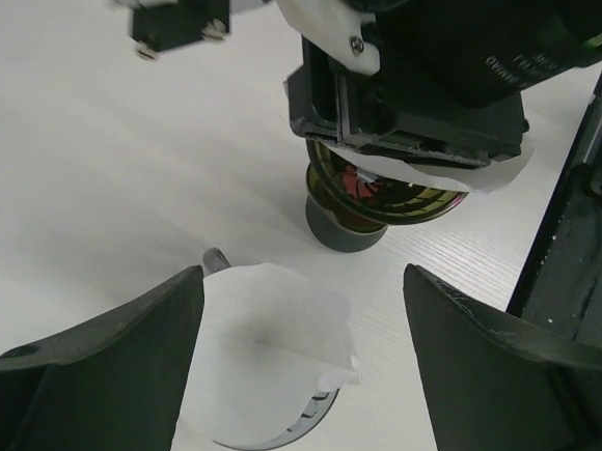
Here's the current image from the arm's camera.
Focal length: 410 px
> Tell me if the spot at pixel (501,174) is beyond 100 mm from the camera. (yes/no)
Yes
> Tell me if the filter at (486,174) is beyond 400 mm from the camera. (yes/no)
No
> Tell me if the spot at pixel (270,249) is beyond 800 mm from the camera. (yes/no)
No
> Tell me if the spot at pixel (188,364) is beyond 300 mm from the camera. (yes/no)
No
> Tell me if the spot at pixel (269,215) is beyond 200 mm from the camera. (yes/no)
Yes
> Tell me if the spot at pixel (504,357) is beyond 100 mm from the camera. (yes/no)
No
